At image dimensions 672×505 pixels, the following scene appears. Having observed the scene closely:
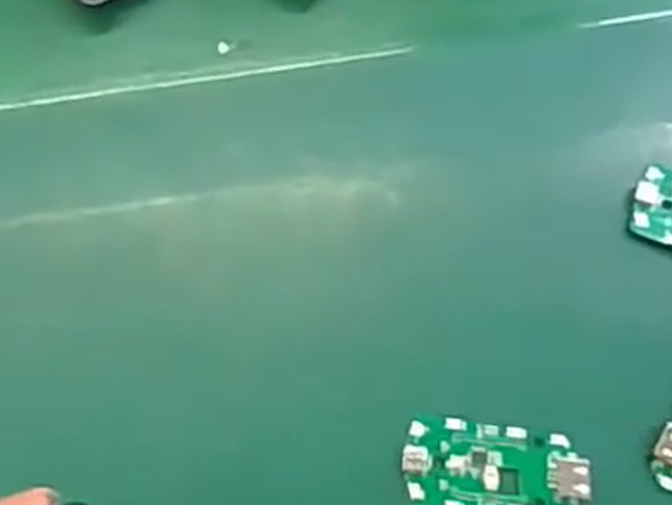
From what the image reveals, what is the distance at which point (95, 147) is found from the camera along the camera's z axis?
0.40 meters

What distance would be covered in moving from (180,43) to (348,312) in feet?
0.45

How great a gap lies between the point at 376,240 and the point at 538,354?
0.08m

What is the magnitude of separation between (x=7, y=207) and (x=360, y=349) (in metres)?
0.17

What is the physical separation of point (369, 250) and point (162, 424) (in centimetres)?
11.8

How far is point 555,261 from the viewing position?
42.7 centimetres

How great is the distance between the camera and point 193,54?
1.335 ft

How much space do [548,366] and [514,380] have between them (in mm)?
15

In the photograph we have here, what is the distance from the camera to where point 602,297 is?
419mm

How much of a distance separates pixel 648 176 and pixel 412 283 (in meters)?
0.10

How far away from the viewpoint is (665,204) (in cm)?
40.8

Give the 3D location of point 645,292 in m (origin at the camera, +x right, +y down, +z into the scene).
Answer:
(0.120, 0.014, 0.413)

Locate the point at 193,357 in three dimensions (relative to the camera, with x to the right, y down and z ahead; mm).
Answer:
(-63, 46, 433)

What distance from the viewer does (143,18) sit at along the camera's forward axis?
41.4 centimetres

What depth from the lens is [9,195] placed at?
0.39 m

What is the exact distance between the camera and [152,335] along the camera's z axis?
421 mm

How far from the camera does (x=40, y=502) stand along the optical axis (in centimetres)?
29.5

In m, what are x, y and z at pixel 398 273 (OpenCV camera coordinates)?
(0.026, 0.008, 0.435)
